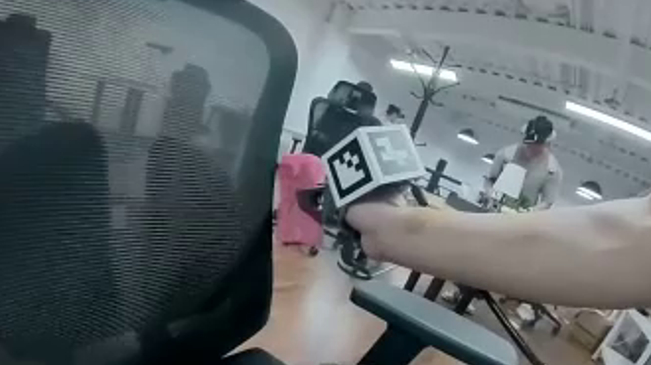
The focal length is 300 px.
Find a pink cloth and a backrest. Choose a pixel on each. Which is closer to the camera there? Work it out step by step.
Pink cloth: pixel (300, 170), depth ≈ 44.1 cm
Backrest: pixel (85, 117), depth ≈ 22.4 cm
Depths: 22.4 < 44.1
Closer to the camera: backrest
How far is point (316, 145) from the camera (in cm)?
192.6
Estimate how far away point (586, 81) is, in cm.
290.6
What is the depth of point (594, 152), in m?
3.437
